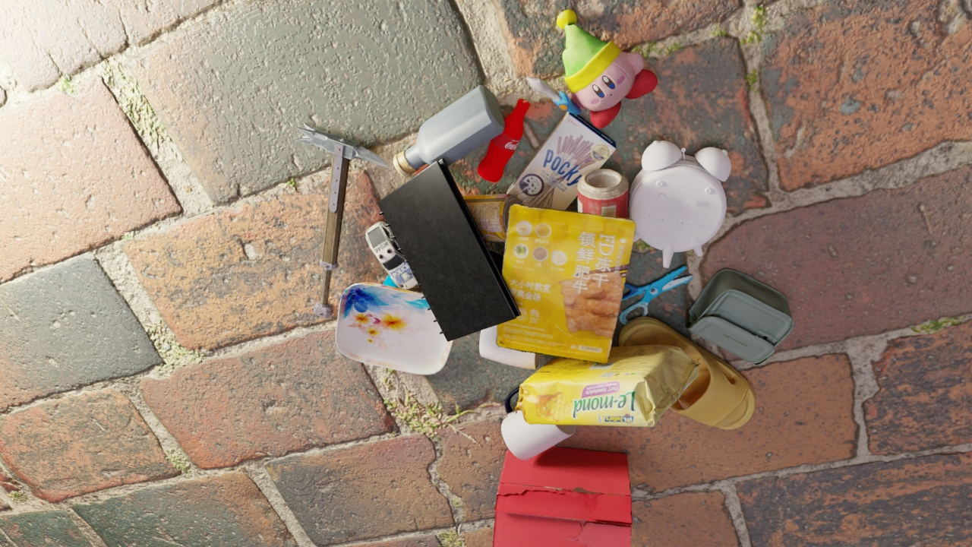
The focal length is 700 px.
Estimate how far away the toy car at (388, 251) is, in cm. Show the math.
Opposite edges: (373, 224), (406, 289)
True size ≈ 11.2 cm
Size in pixels = √((406 - 373)² + (289 - 224)²) = 73 px
Depth = focal length · true size / size in pixels = 700 · 11.2 / 73 = 107.4 cm
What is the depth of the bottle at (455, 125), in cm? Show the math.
Opposite edges: (397, 170), (499, 103)
True size ≈ 16.6 cm
Size in pixels = √((499 - 397)² + (170 - 103)²) = 122 px
Depth = focal length · true size / size in pixels = 700 · 16.6 / 122 = 95.2 cm
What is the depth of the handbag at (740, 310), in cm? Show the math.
Opposite edges: (699, 293), (786, 336)
True size ≈ 14.0 cm
Size in pixels = √((786 - 699)² + (336 - 293)²) = 97 px
Depth = focal length · true size / size in pixels = 700 · 14.0 / 97 = 101.0 cm
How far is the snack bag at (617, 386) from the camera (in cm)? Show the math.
Opposite edges: (520, 385), (690, 385)
True size ≈ 24.5 cm
Size in pixels = 690 - 520 = 170 px
Depth = focal length · true size / size in pixels = 700 · 24.5 / 170 = 100.9 cm
